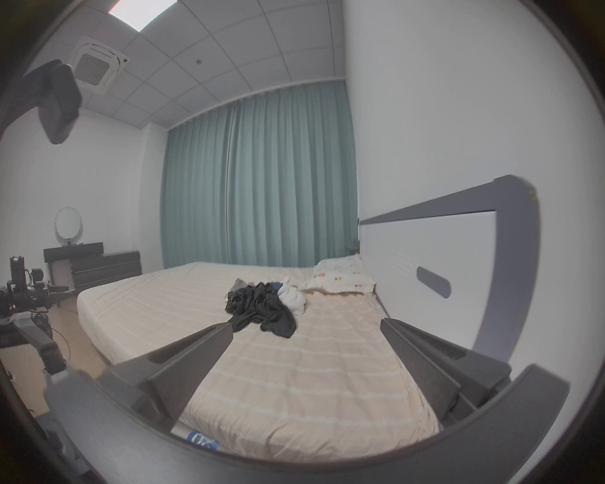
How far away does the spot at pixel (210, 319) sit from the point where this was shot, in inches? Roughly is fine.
25 inches
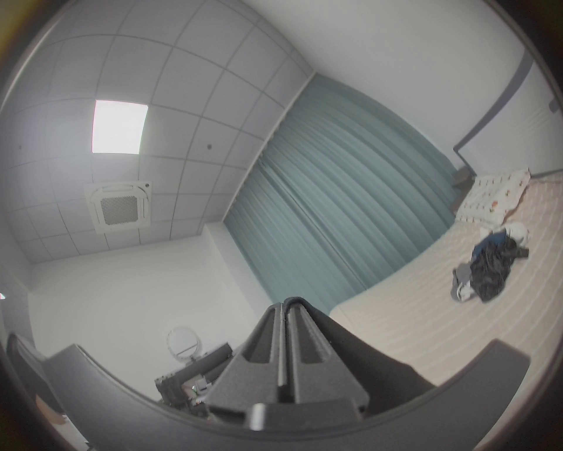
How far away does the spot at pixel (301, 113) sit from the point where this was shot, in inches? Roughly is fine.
76 inches
